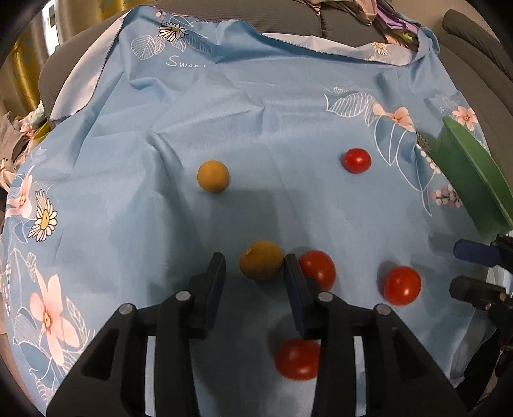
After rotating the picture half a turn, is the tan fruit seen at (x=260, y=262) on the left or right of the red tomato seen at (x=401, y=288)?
right
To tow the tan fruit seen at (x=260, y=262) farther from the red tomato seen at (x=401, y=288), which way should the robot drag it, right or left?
left
